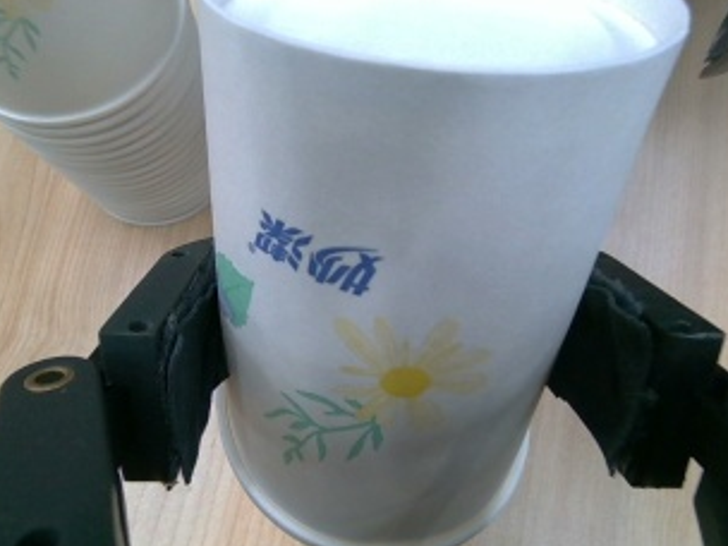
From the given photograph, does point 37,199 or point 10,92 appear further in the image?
point 37,199

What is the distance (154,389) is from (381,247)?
37mm

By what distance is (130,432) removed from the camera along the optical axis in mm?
72

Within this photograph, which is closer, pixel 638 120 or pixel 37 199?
pixel 638 120

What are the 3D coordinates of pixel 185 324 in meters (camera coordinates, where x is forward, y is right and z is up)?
(0.076, -0.027, -0.008)

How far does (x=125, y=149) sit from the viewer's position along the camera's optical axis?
164 millimetres

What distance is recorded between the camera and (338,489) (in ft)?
0.279

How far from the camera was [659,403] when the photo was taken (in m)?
0.072

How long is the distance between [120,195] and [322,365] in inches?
6.21

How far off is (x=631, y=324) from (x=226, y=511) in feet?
0.605

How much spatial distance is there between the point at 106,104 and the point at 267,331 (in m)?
0.107

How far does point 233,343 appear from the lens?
0.082 metres

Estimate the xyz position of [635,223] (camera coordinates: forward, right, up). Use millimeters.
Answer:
(250, 126, 23)

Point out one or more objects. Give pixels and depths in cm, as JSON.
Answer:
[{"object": "cup", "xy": [408, 221], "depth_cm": 5.8}]

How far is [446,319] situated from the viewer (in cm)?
6.6

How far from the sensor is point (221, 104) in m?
0.060

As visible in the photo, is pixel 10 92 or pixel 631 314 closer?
pixel 631 314

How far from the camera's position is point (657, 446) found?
76mm
